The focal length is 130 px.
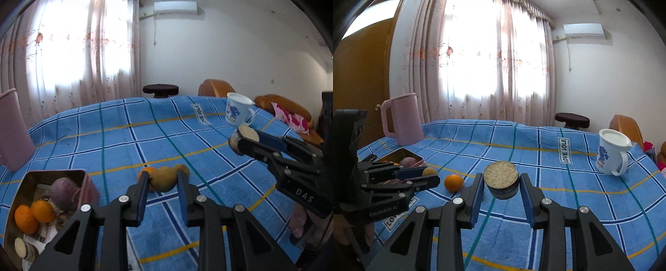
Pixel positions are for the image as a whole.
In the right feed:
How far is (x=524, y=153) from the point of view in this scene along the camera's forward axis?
358 mm

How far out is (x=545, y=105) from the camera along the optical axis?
2049mm

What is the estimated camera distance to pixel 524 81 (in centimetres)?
163.7

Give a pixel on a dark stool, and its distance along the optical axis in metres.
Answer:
[572,119], 1.670 metres

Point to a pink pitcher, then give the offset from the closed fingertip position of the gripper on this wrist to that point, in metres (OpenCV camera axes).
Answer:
(402, 118), offset (-0.406, -0.138, 0.276)

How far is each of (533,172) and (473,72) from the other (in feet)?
4.058

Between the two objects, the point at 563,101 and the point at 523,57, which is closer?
the point at 523,57

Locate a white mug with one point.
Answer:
[612,152]

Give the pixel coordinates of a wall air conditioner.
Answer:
(584, 30)

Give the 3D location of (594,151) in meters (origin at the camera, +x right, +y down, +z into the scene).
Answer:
(0.281, 0.024, 0.311)

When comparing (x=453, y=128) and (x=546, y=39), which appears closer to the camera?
(x=453, y=128)

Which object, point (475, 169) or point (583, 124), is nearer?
point (475, 169)

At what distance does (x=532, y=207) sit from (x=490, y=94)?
4.835ft

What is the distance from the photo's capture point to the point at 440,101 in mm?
1019

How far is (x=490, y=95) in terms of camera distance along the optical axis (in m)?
1.403

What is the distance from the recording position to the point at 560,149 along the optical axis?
342 mm

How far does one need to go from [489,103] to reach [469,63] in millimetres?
512

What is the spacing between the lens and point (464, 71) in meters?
1.080

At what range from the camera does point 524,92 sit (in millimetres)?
1712

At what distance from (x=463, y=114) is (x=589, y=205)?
1.270 m

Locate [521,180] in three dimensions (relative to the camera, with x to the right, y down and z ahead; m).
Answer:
(0.018, 0.032, 0.108)
